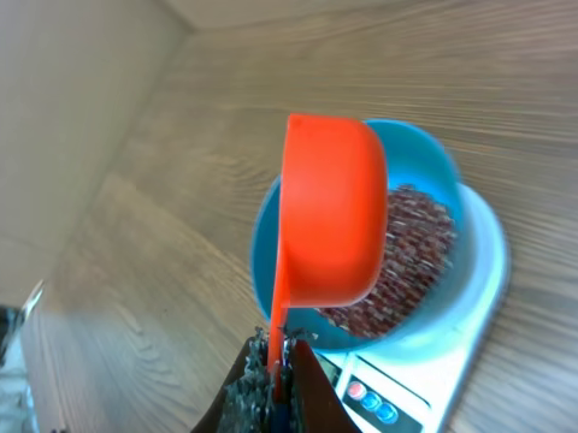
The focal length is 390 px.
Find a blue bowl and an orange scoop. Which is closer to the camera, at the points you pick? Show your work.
Blue bowl: at (419, 162), depth ≈ 28.7 cm
Orange scoop: at (334, 162), depth ≈ 10.4 cm
Compare the depths: 10.4 < 28.7
Closer to the camera: orange scoop
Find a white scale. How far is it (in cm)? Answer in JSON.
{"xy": [399, 380], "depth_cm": 28.1}
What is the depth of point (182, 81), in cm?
83.7
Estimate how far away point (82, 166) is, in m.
0.890
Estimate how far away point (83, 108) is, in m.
0.851
